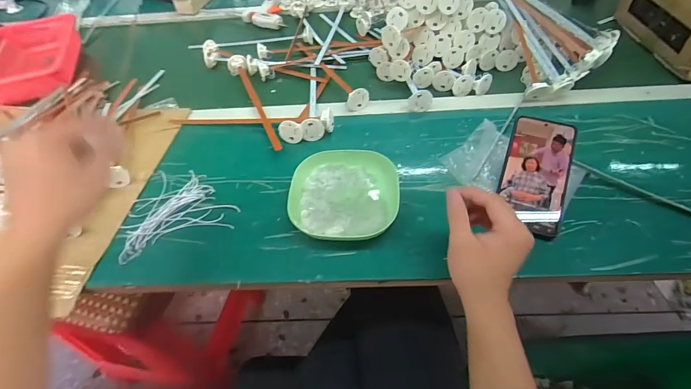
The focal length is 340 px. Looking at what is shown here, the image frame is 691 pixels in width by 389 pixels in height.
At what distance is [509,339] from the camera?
32.9cm

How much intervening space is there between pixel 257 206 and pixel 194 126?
0.23m

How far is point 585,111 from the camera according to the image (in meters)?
0.56

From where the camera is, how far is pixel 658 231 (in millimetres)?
592

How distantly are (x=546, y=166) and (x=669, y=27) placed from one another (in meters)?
0.48

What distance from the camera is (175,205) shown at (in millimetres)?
487

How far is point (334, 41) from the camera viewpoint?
0.76 metres

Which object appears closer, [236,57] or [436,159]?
[436,159]

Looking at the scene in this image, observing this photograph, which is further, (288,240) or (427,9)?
(427,9)

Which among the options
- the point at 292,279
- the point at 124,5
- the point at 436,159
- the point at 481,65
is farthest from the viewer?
the point at 124,5

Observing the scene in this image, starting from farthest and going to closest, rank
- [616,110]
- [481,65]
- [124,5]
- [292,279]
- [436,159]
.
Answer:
[124,5] → [481,65] → [616,110] → [436,159] → [292,279]

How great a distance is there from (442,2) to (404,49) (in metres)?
0.10

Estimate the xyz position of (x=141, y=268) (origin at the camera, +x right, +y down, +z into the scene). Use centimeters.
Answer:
(-25.9, 9.4, 43.6)

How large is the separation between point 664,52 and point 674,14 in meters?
0.07

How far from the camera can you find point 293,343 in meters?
1.09

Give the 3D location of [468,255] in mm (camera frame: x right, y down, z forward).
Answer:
(115, 57, 323)

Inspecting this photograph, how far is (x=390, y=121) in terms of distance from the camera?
1.923 feet

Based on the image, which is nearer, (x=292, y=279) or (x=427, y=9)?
(x=292, y=279)

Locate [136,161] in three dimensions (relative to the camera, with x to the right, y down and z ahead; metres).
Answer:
(-0.330, -0.052, 0.542)

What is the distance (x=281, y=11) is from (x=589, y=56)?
711 millimetres

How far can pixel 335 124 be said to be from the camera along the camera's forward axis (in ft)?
1.91

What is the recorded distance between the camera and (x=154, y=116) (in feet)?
2.02
